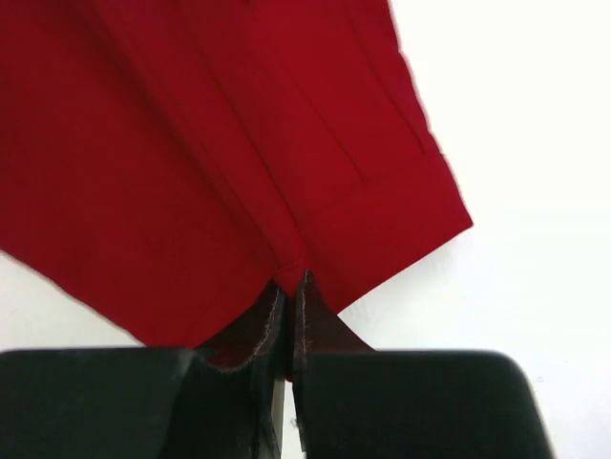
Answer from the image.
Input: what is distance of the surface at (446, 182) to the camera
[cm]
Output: 20.7 centimeters
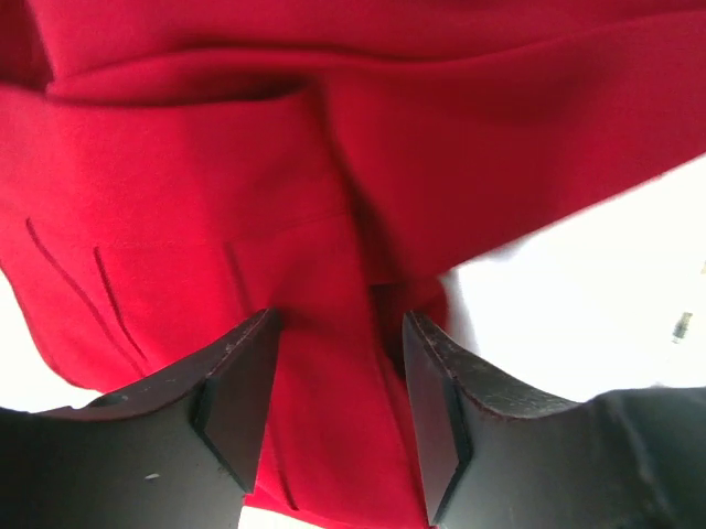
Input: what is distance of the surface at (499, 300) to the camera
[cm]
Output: 17.4 centimeters
